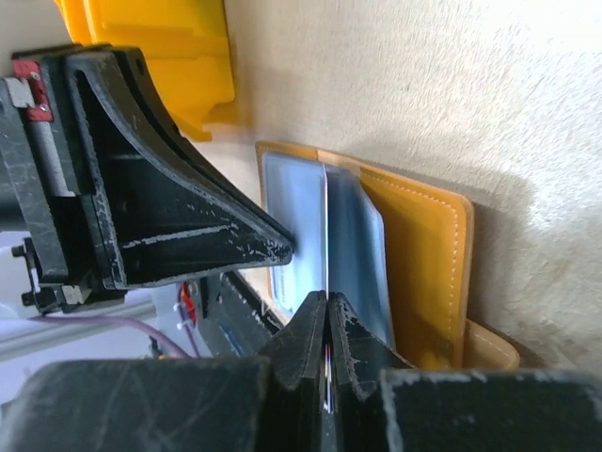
camera range to the surface at <419, 205>: 13.0 centimetres.
depth reading for the surface at <308, 64>: 19.2 centimetres.
far object the surface at <38, 126> vs the surface at <196, 400>: The surface at <38, 126>.
the surface at <326, 29> z-depth: 17.4 centimetres.
the surface at <386, 17> depth value: 14.3 centimetres.
depth to the surface at <14, 382>: 76.2 centimetres.
range the surface at <386, 17> to the surface at <14, 382>: 89.5 centimetres.
3D dist the surface at <326, 29> to the surface at <38, 126>: 11.7 centimetres.
